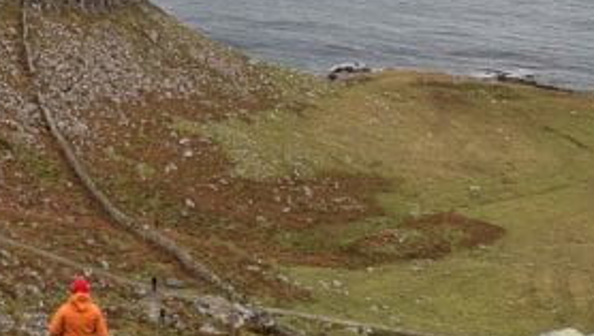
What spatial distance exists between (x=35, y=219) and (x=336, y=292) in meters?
17.3

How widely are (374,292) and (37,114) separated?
29928mm

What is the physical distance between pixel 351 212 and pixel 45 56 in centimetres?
3045

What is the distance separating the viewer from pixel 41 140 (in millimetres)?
63626

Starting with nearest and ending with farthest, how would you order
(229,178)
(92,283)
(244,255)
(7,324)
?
(7,324), (92,283), (244,255), (229,178)

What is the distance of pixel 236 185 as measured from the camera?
6641cm

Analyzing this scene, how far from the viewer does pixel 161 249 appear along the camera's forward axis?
5179 centimetres

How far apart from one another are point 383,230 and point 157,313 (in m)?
25.4

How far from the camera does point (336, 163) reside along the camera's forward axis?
2934 inches

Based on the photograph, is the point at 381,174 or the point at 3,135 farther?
the point at 381,174

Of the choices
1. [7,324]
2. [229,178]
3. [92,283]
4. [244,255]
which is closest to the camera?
[7,324]

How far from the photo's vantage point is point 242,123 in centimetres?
7872

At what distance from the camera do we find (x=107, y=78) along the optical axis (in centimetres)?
7825

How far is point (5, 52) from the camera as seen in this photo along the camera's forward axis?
73.9 m

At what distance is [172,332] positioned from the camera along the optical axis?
39.4 meters

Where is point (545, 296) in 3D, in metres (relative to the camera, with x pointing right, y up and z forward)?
(14.21, -7.29, 54.04)

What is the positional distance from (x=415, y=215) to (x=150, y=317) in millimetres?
30257

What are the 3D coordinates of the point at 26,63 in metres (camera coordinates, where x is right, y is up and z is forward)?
(-22.52, 8.69, 73.63)

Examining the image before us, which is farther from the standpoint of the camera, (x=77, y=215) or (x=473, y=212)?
(x=473, y=212)

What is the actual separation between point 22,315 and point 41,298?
432 centimetres

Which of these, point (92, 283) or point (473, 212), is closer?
point (92, 283)

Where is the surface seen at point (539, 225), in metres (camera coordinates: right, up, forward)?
(16.97, -3.98, 65.82)

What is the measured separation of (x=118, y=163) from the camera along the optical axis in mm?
64370
